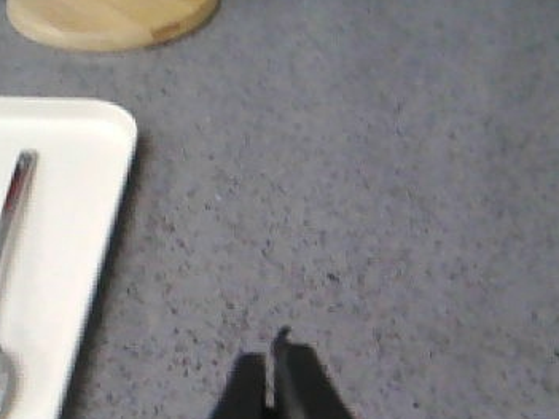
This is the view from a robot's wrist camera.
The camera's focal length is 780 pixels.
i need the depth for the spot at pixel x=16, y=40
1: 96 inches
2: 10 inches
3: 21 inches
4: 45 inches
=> 3
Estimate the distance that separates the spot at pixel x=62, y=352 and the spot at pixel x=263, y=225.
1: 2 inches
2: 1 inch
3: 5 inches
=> 3
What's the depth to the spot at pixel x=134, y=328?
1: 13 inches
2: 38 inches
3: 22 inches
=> 1
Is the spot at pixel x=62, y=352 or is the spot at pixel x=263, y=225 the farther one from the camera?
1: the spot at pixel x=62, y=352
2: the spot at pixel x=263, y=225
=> 2
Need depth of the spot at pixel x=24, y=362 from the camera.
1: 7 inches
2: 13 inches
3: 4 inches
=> 2
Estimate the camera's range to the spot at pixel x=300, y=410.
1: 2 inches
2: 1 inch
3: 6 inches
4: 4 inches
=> 4
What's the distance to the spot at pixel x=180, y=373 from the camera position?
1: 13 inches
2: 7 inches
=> 1
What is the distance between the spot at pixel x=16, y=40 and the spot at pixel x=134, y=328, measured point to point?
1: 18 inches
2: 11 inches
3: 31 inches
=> 2
